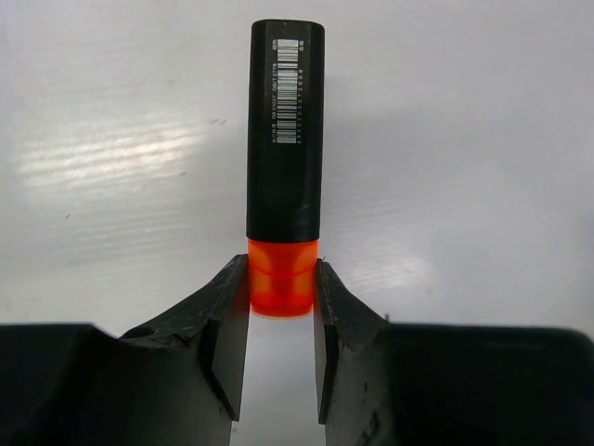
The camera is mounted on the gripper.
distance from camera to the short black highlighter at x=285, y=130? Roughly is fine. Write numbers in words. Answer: Twelve centimetres
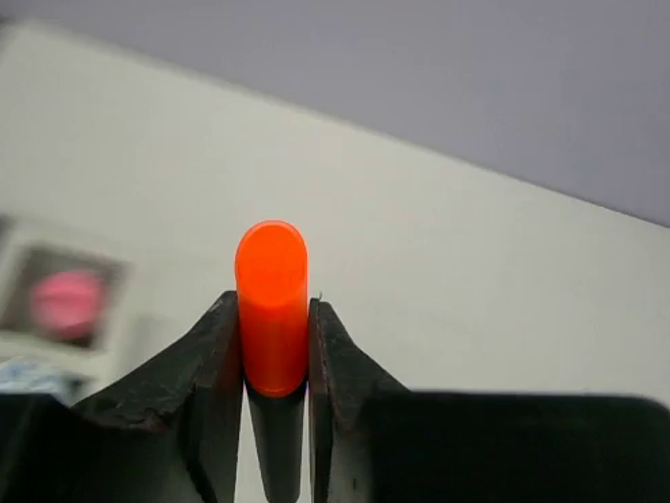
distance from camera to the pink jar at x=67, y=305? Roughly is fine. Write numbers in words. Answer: Thirty-five centimetres
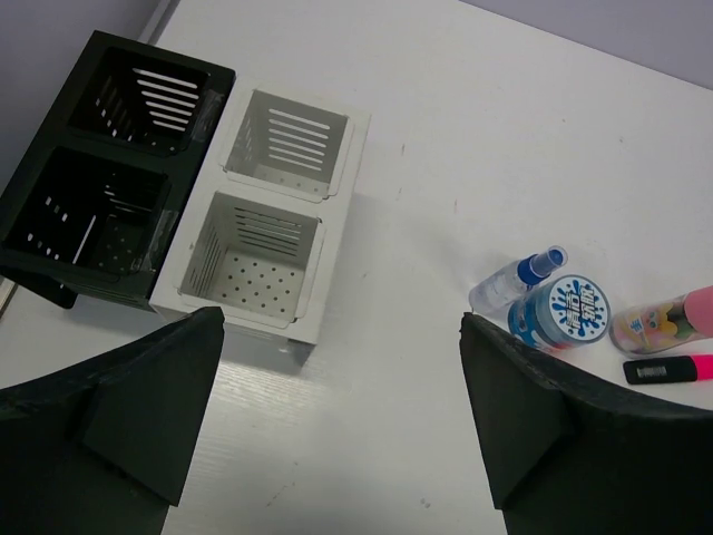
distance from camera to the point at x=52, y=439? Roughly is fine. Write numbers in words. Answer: Seven centimetres
